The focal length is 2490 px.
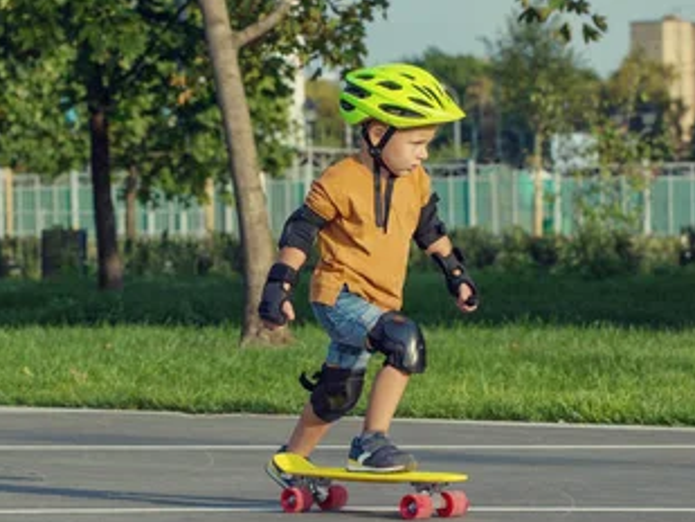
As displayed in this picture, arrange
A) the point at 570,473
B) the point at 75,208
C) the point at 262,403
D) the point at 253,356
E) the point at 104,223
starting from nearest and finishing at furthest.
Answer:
the point at 570,473 < the point at 262,403 < the point at 253,356 < the point at 104,223 < the point at 75,208

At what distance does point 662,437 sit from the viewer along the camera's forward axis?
14.3m

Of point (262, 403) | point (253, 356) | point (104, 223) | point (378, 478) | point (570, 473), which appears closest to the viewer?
point (378, 478)

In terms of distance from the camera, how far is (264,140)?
43.2m

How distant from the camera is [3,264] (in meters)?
43.9

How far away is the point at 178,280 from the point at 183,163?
2.58 meters

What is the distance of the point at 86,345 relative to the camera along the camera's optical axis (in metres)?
21.4

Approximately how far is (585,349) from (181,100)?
11.3 metres

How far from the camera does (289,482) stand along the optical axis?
34.6 feet

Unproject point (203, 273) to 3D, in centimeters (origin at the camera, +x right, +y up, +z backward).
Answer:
(-254, -22, -4397)

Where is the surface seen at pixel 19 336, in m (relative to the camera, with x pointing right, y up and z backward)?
(-2.98, -0.68, -22.56)

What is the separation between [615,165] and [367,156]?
35.3 metres

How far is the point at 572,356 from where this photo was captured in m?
18.9

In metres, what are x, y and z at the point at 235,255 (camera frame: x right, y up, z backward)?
(-2.00, 0.10, -44.23)

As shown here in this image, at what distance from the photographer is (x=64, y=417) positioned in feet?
52.9

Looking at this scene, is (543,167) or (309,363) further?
(543,167)

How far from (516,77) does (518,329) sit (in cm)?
5382

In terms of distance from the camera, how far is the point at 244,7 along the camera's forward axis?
25530 mm

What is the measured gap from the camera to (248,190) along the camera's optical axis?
22170 millimetres

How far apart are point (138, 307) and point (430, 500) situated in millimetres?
17668

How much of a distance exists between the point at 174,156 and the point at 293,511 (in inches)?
1078

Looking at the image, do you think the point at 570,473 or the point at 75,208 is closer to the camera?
the point at 570,473

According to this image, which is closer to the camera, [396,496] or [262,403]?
[396,496]
